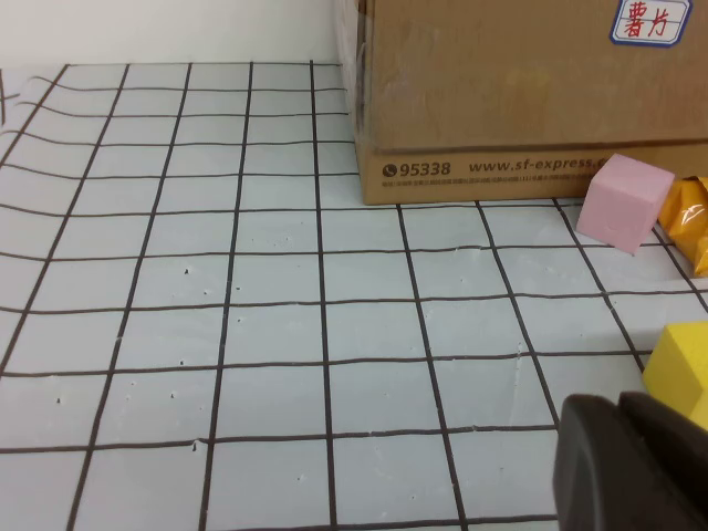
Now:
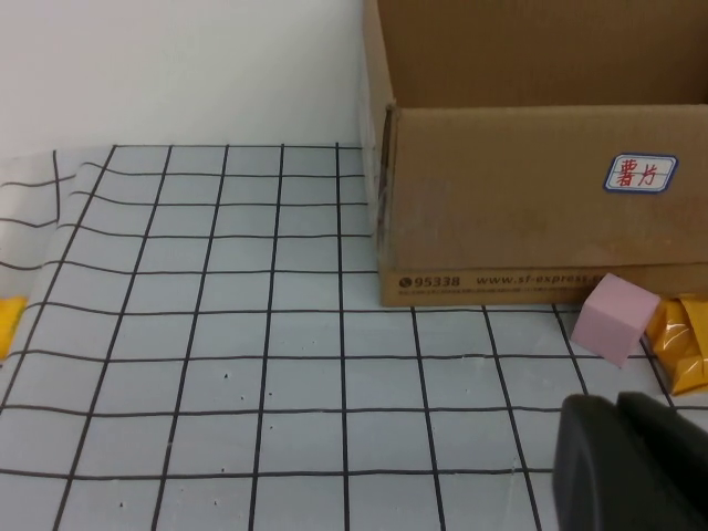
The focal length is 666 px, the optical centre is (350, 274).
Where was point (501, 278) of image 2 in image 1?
[497, 163]
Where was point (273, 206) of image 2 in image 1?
[242, 116]
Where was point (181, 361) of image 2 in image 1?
[135, 258]
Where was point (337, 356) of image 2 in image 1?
[315, 252]
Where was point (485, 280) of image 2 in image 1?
[478, 166]
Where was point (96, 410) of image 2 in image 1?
[34, 308]
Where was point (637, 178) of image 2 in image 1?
[647, 27]
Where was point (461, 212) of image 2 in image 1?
[452, 73]
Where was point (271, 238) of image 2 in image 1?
[239, 145]
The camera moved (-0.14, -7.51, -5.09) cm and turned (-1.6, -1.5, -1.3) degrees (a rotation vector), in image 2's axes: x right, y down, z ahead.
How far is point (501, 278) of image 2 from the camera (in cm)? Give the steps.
Same point in image 1: (497, 163)
Lens distortion: small
Corrected for the turn = (497, 163) rotated by (1.6, 1.5, 1.3) degrees = (519, 147)
Parallax in y = 147 - 278 = -131 px
Pixels from centre = 147 - 274 = -127 px
Depth = (focal length * move down - pixels from centre * move ahead) / parallax = (666 * (-7.51) - (-127) * (-5.09)) / (-131) = (-5001.66 - 646.43) / (-131) = -5648.09 / (-131) = 43.1 cm
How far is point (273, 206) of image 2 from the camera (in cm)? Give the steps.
Same point in image 1: (242, 116)
Lens distortion: small
Corrected for the turn = (242, 116) rotated by (1.6, 1.5, 1.3) degrees = (263, 95)
Parallax in y = 95 - 206 = -111 px
Pixels from centre = 95 - 274 = -179 px
Depth = (focal length * move down - pixels from centre * move ahead) / parallax = (666 * (-7.51) - (-179) * (-5.09)) / (-111) = (-5001.66 - 911.11) / (-111) = -5912.77 / (-111) = 53.3 cm
